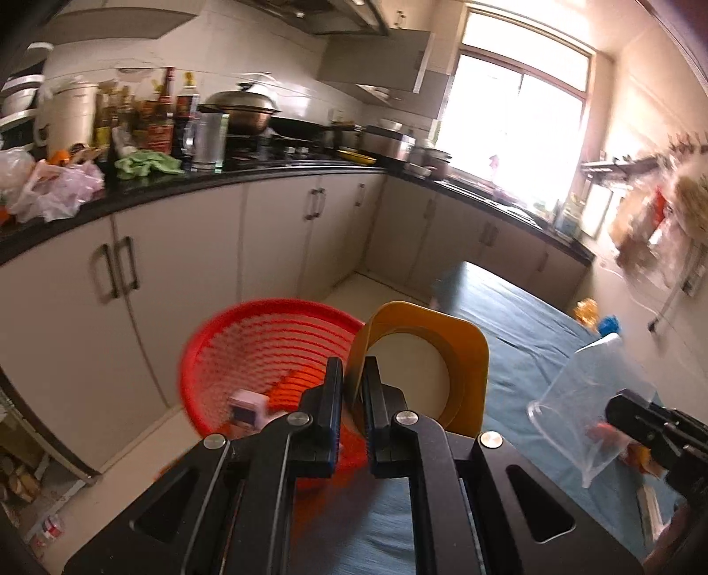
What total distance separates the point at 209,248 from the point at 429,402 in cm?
71.7

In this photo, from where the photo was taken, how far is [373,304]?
168.1 cm

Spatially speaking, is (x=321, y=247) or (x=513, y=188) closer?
(x=321, y=247)

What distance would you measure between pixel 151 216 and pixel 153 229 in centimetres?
3.1

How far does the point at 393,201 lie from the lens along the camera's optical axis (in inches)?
65.38

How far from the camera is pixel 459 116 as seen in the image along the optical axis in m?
1.739

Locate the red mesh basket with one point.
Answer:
(261, 340)

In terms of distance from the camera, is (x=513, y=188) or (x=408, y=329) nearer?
(x=408, y=329)

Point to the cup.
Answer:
(583,398)

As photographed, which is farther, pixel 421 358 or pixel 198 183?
pixel 198 183

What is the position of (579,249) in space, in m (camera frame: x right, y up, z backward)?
(1.523, 0.296, -1.337)

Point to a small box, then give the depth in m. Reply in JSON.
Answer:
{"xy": [248, 405], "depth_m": 0.284}

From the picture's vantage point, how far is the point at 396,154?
154.2 centimetres

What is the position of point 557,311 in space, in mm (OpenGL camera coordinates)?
(505, -44, -527)

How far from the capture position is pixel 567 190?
1433 millimetres

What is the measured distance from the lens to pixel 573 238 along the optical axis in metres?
1.495

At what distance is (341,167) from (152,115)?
0.805m

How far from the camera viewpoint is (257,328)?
11.95 inches

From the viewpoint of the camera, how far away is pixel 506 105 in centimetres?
151.1

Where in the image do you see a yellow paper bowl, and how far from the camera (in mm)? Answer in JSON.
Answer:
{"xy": [424, 362], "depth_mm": 133}

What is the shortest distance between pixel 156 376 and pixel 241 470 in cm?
82.0
